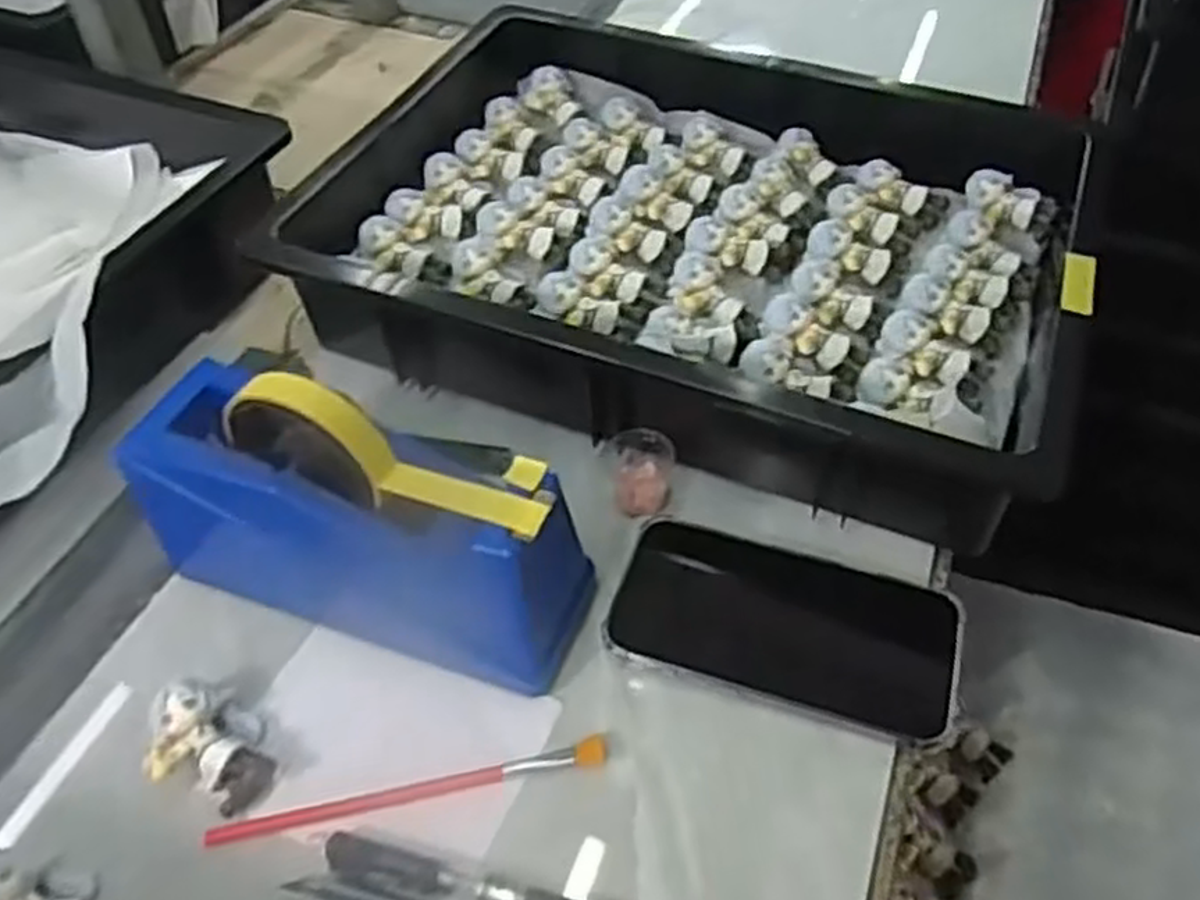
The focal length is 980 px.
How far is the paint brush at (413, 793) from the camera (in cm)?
42.4
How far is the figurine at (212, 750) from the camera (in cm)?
42.4
